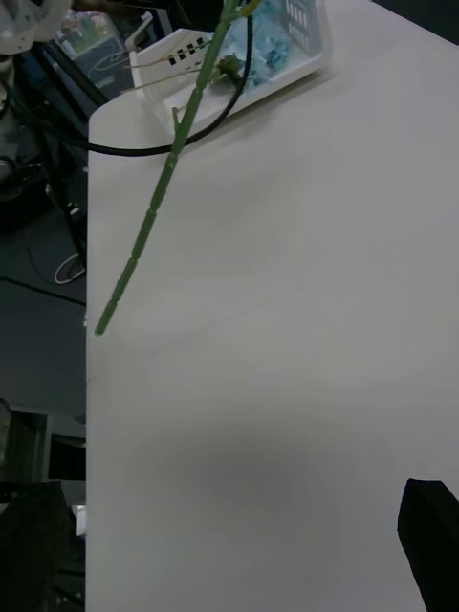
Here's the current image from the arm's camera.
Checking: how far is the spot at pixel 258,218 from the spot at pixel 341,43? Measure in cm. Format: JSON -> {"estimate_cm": 48.6}
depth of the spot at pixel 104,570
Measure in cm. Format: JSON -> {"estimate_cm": 37.8}
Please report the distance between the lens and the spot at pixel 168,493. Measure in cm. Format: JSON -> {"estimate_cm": 39.6}
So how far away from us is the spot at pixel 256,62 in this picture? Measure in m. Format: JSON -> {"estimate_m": 0.677}
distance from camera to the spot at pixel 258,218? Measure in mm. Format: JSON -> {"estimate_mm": 572}
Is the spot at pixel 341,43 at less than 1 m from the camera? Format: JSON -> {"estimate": true}
